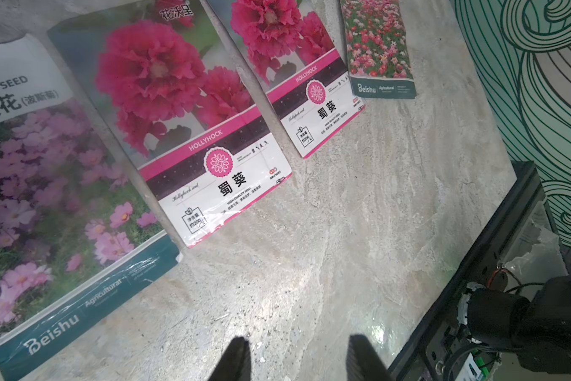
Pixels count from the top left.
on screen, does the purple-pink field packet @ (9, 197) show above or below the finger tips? above
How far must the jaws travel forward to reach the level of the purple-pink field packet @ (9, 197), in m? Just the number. 0.091
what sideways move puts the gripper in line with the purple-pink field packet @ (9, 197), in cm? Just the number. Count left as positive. +18.1
